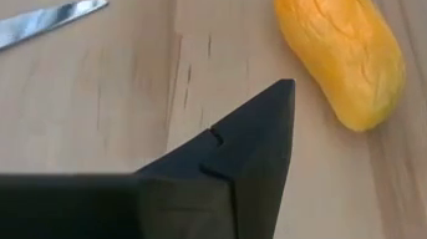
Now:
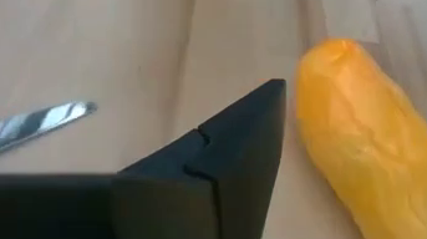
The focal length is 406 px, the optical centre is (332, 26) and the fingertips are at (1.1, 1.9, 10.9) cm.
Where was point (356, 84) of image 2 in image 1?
out of view
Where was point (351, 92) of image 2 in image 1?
out of view
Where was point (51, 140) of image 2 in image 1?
[66, 31]
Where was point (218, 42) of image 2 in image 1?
out of view
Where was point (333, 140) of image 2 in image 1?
[302, 24]
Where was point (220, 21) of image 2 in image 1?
out of view
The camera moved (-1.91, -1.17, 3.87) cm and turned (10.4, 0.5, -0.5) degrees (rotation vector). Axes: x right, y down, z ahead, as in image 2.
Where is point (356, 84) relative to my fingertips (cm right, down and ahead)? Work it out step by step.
Match in image 1: out of view, so can't triangulate
Depth by eye ≈ 19.4 cm
Right of the camera = (x - centre x) · depth / focal length = (356 - 332) · 19.4 / 406 = 1.1 cm
Down from the camera = (y - centre y) · depth / focal length = (84 - 26) · 19.4 / 406 = 2.8 cm
From the fingertips = (right, down, depth) - fingertips = (1.1, 2.8, 19.4) - (1.1, 1.9, 10.9) = (0.0, 0.9, 8.5) cm
Between the fingers? no
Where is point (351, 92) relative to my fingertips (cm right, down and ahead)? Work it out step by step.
Match in image 1: out of view, so can't triangulate
Depth by eye ≈ 19.1 cm
Right of the camera = (x - centre x) · depth / focal length = (351 - 332) · 19.1 / 406 = 0.9 cm
Down from the camera = (y - centre y) · depth / focal length = (92 - 26) · 19.1 / 406 = 3.1 cm
From the fingertips = (right, down, depth) - fingertips = (0.9, 3.1, 19.1) - (1.1, 1.9, 10.9) = (-0.2, 1.2, 8.2) cm
Between the fingers? no
